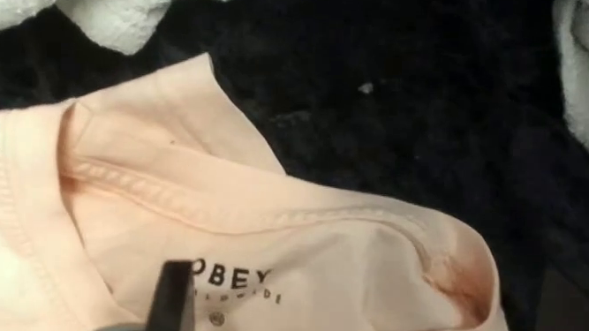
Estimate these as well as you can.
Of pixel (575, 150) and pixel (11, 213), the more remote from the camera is pixel (575, 150).
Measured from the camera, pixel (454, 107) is 235 mm away.
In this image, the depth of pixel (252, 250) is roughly 204 mm.
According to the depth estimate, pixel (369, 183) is 232 mm from the camera.
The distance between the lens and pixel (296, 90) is 233 mm.
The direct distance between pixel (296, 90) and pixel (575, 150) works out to 100 mm.
